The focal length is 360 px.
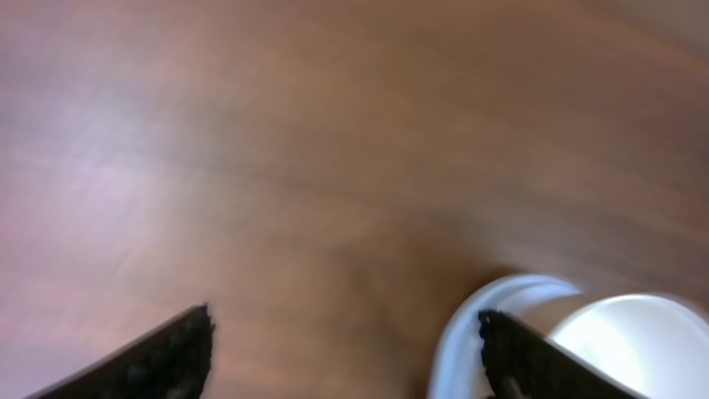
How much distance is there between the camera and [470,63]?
297 millimetres

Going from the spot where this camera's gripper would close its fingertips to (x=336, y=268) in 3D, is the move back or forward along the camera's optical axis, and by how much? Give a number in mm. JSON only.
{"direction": "forward", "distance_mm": 175}

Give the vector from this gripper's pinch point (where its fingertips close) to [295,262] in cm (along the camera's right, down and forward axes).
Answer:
(-4.3, 1.1, 17.0)

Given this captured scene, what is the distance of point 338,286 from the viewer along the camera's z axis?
27.0 cm

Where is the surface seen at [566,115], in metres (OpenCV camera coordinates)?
(0.186, -0.075, 0.314)

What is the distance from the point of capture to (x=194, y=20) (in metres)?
0.258

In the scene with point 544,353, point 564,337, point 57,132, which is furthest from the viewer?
point 564,337

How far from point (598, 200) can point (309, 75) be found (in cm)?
27.2

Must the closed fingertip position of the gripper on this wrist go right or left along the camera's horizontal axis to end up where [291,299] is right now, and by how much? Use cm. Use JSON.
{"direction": "left", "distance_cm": 4.6}

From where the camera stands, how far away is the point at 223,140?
0.259 meters

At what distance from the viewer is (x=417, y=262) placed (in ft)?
0.927

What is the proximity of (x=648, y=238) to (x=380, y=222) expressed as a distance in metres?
0.256

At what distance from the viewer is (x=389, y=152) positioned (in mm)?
282

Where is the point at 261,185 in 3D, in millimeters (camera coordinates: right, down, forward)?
(-68, -11, 263)

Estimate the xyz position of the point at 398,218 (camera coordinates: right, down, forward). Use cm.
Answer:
(3.3, 1.4, 28.1)

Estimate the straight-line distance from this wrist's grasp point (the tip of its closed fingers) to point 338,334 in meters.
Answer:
0.186

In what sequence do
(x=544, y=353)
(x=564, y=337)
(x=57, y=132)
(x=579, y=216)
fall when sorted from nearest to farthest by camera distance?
1. (x=544, y=353)
2. (x=57, y=132)
3. (x=564, y=337)
4. (x=579, y=216)

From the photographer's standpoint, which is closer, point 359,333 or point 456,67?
point 359,333

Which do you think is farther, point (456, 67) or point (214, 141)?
point (456, 67)

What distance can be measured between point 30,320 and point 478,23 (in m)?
0.394

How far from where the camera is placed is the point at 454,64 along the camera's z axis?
295 mm

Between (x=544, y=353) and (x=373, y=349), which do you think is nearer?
(x=544, y=353)

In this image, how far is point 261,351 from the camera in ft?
0.846

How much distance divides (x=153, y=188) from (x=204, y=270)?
0.067m

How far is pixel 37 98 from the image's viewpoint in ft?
0.778

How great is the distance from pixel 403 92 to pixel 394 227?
107mm

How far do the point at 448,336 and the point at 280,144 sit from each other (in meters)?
0.196
